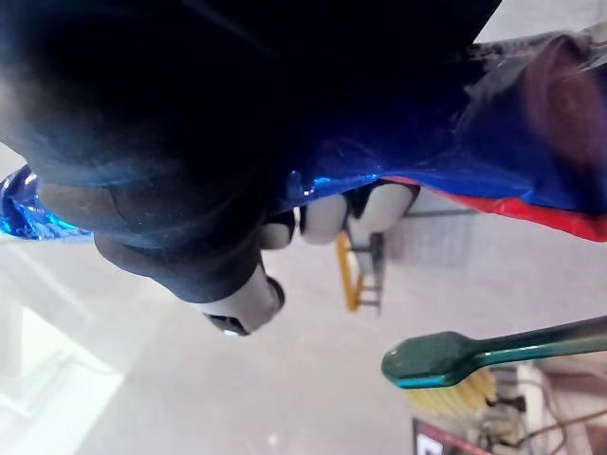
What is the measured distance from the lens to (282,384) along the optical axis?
0.956 m

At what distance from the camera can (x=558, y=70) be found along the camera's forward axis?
69mm

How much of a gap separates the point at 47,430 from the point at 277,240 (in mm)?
1581

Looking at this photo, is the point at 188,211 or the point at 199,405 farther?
the point at 199,405

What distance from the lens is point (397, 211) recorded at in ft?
0.337

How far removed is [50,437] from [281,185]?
162.0 centimetres

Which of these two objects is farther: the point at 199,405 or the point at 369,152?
the point at 199,405

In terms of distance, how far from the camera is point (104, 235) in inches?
2.63

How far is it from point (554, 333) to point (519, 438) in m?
0.718

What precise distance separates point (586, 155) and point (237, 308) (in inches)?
4.09

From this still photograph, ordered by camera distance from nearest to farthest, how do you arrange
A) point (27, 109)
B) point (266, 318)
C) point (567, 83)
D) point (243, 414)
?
point (27, 109), point (567, 83), point (266, 318), point (243, 414)

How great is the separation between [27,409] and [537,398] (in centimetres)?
165.0

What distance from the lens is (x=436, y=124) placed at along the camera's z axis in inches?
2.94

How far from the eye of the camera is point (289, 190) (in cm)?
8.2

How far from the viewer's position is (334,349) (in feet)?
2.673

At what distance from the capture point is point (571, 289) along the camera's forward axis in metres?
0.502

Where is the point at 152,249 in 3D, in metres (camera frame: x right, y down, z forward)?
(-0.034, 0.003, 0.068)

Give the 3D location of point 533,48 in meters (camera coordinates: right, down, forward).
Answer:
(0.058, -0.047, 0.069)

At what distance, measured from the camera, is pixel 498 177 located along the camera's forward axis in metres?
0.076

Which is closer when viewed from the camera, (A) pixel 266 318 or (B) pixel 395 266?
(A) pixel 266 318

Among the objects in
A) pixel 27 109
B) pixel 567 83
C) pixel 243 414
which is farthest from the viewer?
pixel 243 414

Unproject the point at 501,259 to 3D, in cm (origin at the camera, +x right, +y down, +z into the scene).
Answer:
(36.0, 3.8, 50.3)

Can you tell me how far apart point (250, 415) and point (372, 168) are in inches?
46.61
